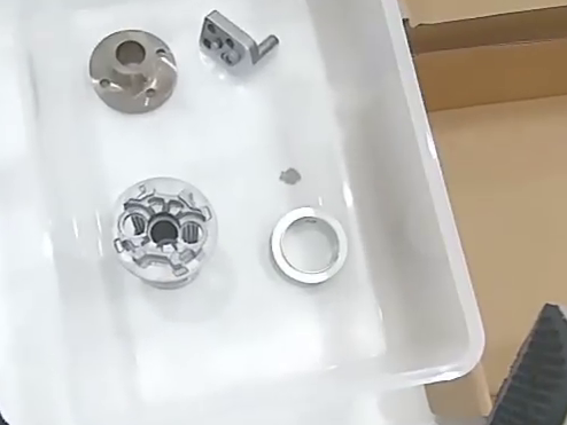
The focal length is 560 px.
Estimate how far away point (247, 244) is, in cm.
35.5
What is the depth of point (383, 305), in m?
0.353
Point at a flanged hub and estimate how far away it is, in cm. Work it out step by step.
Location: (136, 72)
Edges: (90, 72), (176, 72)
Size in pixels = 176 − 90 = 86 px
True size ≈ 5.4 cm
Depth = focal length × true size ÷ size in pixels = 560 × 5.4 ÷ 86 = 35.2 cm
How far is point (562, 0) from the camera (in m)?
0.416
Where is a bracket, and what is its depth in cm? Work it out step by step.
Location: (237, 41)
Edges: (202, 30), (265, 56)
Size in pixels = √((265 − 202)² + (56 − 30)²) = 68 px
True size ≈ 4.5 cm
Depth = focal length × true size ÷ size in pixels = 560 × 4.5 ÷ 68 = 37.1 cm
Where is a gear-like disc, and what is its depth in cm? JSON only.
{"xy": [162, 234], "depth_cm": 30.7}
